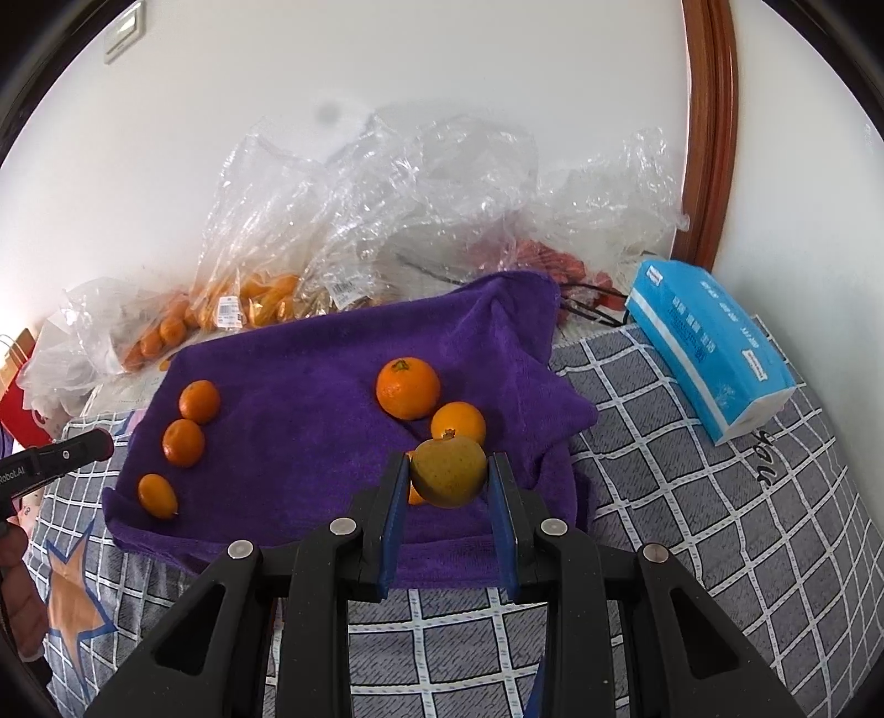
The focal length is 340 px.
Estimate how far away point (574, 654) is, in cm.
3.9
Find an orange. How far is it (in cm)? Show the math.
Location: (406, 390)
Edges: (375, 389), (440, 389)
Size in pixels = 440 − 375 = 65 px
Real size ≈ 4.4 cm
Distance = focal length × real size / size in pixels = 340 × 4.4 / 65 = 23.0 cm
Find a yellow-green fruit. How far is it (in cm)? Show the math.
Location: (449, 469)
Edges: (449, 437), (449, 507)
Size in pixels = 507 − 437 = 70 px
Real size ≈ 2.4 cm
Distance = focal length × real size / size in pixels = 340 × 2.4 / 70 = 11.7 cm
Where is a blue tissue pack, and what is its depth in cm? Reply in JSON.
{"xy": [725, 365], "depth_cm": 17.3}
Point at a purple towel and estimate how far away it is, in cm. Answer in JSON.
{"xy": [302, 434], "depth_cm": 23.5}
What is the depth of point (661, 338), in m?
0.240
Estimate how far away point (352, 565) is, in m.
0.066
